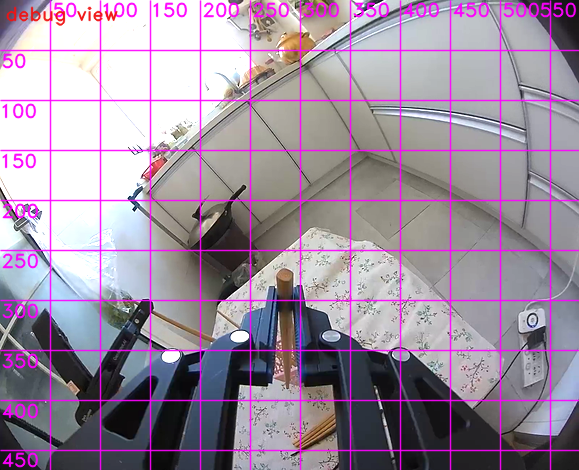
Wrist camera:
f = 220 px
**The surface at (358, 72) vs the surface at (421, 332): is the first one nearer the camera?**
nope

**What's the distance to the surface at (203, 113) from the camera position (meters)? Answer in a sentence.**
The depth at the surface at (203, 113) is 1.514 m.

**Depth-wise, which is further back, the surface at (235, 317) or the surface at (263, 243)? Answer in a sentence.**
Comparing how far the surface at (235, 317) and the surface at (263, 243) are from the camera, the farther is the surface at (263, 243).

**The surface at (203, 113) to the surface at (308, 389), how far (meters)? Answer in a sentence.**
Taking depth into account, the surface at (203, 113) and the surface at (308, 389) are 1.888 m apart.

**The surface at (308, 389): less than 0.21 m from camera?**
nope

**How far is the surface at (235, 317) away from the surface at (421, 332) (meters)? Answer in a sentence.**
From the surface at (235, 317) to the surface at (421, 332) it is 0.528 m.

